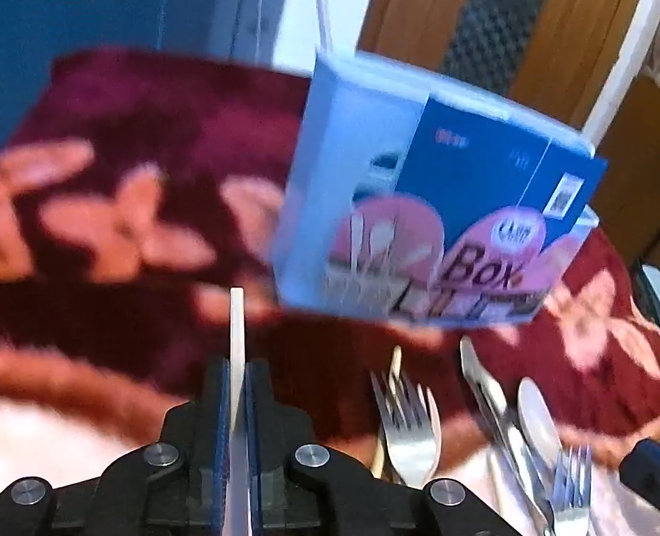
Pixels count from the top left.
**Question:** How far is pixel <227, 132> from me, looking through this camera? Tell me briefly.
**Answer:** About 0.316m.

**Question:** How far is pixel <272, 351> from me, looking through this camera? Tell me briefly.
**Answer:** About 0.193m.

**Question:** How far is pixel <572, 232> from me, looking through this camera? Tell me briefly.
**Answer:** About 0.226m.

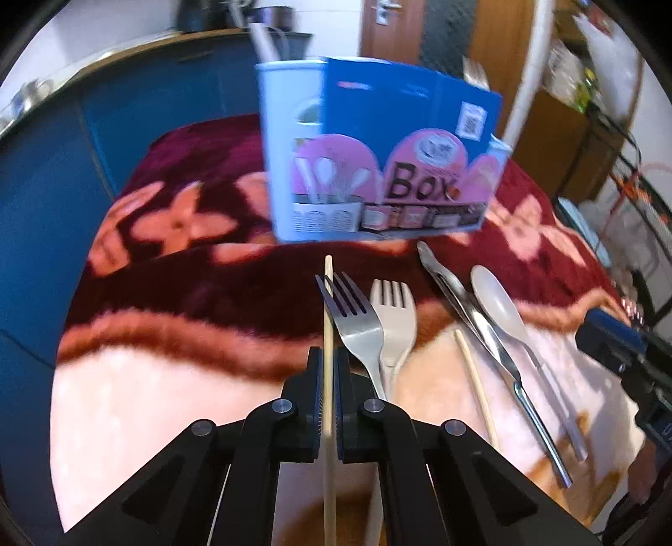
**Question:** How far is pixel <428, 77> from me, looking through this camera? Tell me briefly.
**Answer:** About 0.099m.

**Question:** How far is pixel <462, 206> from me, looking through this camera? Tell me briefly.
**Answer:** About 0.176m.

**Question:** How far is pixel <161, 282> from me, looking through this camera? Tell me briefly.
**Answer:** About 0.149m.

